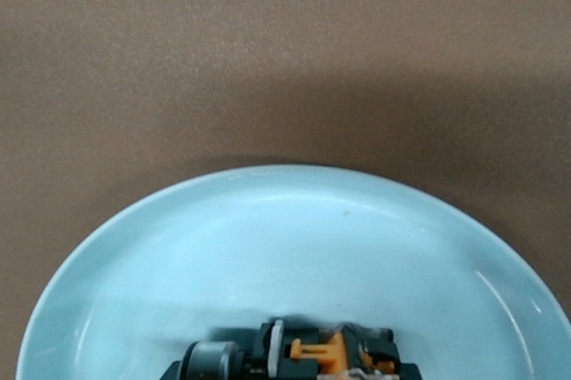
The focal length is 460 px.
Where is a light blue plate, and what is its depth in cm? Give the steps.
Location: (245, 248)
Opposite edges: (39, 301), (565, 315)
Size in the image = √((565 − 39)² + (315 − 301)²) = 526 px
True size ≈ 16.1 cm
Depth = focal length × true size ÷ size in the image = 460 × 16.1 ÷ 526 = 14.1 cm
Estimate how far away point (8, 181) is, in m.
0.151
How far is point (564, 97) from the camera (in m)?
0.134
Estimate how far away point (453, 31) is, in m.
0.131
